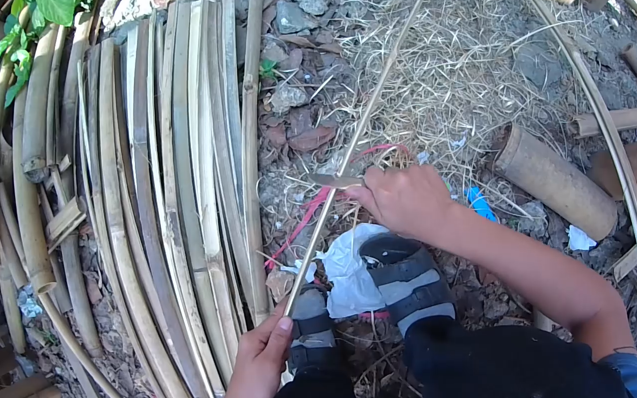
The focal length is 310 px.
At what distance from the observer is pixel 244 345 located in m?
0.314

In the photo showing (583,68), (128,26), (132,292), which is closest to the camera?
(583,68)

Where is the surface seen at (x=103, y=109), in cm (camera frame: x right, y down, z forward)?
(-44.9, -19.9, 50.6)

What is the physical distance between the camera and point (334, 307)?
0.468m

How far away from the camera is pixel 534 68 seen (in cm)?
43.8

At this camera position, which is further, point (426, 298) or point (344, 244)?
point (344, 244)

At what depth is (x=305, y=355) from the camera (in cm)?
44.6

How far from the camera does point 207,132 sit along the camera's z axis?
19.89 inches

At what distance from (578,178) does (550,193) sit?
6.2 cm

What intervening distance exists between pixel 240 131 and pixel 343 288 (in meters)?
0.320

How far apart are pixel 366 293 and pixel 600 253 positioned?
1.595 feet

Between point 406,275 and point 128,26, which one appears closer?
point 406,275

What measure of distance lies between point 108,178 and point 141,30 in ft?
1.041

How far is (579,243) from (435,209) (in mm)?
360

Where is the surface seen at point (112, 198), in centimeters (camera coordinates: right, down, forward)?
(-39.6, -1.3, 49.4)

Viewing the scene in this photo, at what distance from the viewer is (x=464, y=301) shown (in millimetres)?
472

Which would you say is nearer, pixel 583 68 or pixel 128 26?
pixel 583 68

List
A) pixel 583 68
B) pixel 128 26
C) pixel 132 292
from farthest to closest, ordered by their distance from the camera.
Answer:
pixel 128 26 → pixel 132 292 → pixel 583 68

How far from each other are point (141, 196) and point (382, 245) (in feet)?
1.410

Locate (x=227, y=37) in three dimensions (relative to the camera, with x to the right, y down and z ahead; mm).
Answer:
(-176, -309, 508)

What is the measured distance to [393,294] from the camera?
0.439 metres

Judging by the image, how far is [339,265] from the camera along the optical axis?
0.490 meters

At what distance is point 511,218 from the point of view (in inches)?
18.13
